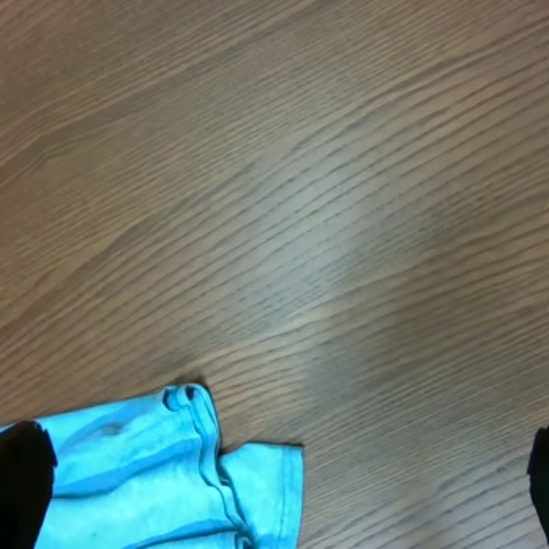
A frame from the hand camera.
Operator: I need to center on the blue cloth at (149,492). Shift left or right?
Robot: Left
Operator: how much further forward from fingertips to the blue cloth
Answer in mm.
Robot: 223 millimetres
